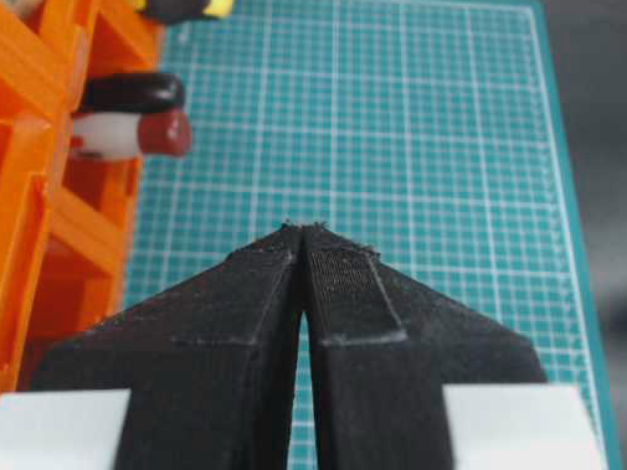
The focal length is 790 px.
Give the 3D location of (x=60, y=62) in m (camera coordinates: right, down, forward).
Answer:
(-0.069, -0.047, 0.214)

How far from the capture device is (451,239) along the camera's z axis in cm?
48.4

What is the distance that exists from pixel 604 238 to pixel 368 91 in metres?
0.182

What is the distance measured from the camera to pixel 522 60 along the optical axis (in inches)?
22.13

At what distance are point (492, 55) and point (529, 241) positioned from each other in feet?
0.503

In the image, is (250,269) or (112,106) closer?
(250,269)

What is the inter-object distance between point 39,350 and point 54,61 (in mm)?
100

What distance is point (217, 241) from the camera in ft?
1.556

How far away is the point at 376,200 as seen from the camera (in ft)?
1.624

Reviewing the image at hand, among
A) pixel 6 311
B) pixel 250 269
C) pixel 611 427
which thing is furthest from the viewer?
pixel 611 427

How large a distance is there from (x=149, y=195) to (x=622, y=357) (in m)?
0.296

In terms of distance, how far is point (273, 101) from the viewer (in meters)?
0.529

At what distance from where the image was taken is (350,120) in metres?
0.525

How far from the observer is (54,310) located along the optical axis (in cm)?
28.9

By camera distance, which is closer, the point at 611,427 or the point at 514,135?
the point at 611,427

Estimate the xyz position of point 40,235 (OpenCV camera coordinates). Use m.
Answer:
(-0.070, 0.000, 0.202)

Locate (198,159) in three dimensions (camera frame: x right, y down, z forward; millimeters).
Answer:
(-73, -48, 502)

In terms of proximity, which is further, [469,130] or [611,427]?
[469,130]

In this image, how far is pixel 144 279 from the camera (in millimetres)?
459

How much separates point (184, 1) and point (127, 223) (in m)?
0.101

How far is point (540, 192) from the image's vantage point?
19.87 inches

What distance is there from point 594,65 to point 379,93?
16.2 centimetres

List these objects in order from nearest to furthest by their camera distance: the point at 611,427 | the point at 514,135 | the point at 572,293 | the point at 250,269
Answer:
the point at 250,269 → the point at 611,427 → the point at 572,293 → the point at 514,135
